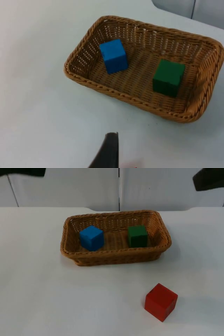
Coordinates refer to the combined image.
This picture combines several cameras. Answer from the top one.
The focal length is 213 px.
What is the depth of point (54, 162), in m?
0.419
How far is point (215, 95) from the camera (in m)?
0.441
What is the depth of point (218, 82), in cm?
45.6
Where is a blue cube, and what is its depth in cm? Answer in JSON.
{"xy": [113, 56], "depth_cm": 45.3}
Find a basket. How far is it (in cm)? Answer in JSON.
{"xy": [105, 89], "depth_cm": 41.4}
